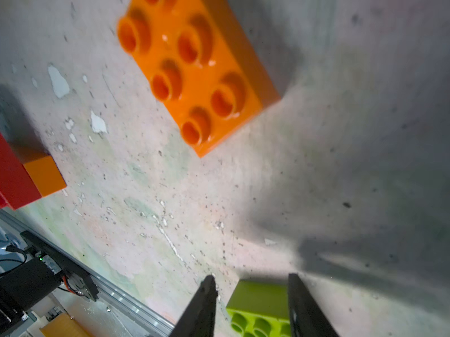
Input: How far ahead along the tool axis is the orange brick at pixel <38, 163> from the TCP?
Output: Still 0.090 metres.
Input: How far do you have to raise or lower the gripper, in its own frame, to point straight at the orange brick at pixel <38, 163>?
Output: Target offset 0.021 metres up.
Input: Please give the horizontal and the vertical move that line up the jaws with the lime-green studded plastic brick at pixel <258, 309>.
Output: It needs 0.006 metres to the right and 0.019 metres down.
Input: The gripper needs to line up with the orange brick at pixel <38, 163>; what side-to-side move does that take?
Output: Something like 0.186 metres to the left.
